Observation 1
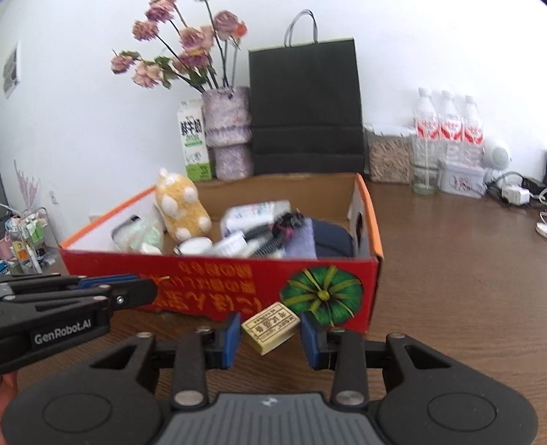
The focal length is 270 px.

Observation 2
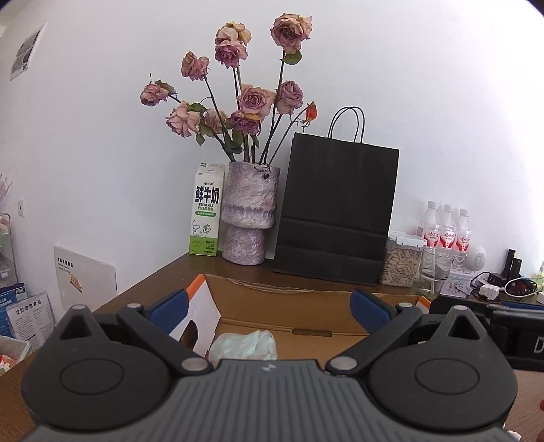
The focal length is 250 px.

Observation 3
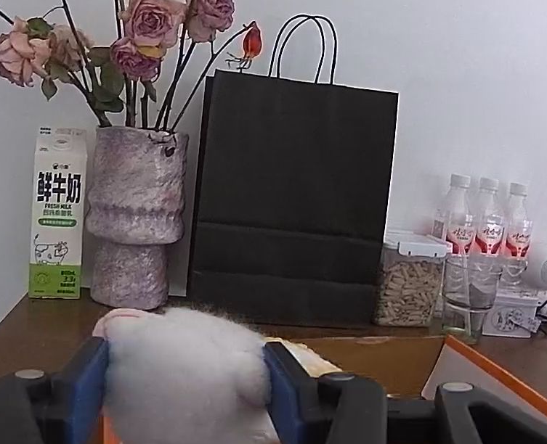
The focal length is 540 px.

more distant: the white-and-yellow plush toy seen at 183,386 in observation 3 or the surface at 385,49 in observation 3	The surface at 385,49 in observation 3.
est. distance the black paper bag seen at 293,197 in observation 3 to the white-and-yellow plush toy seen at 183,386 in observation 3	598 mm.
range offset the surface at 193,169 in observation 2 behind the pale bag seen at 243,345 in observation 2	492 mm.
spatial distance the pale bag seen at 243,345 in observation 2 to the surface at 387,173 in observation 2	484 mm.
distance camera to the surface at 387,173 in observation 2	526 mm.
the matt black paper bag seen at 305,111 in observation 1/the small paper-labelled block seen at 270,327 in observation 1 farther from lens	The matt black paper bag.
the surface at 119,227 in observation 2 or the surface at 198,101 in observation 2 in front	The surface at 198,101 in observation 2.
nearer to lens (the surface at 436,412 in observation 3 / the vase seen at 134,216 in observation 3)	The surface at 436,412 in observation 3.
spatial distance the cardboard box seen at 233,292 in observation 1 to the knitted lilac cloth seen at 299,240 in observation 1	77 mm.
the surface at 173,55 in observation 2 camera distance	659 mm.
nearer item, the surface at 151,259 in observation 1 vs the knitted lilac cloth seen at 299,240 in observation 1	The surface at 151,259 in observation 1.
